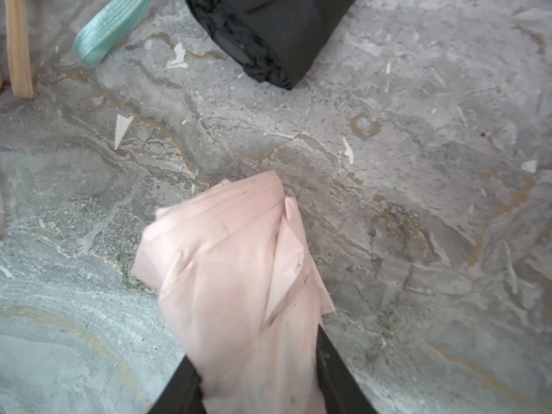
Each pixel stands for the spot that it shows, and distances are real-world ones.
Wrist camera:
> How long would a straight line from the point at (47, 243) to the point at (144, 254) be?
12 centimetres
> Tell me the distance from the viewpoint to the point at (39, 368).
I'd estimate 14 centimetres.
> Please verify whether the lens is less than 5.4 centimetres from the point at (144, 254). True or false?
false
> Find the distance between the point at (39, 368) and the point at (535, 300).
Roughly 27 centimetres.
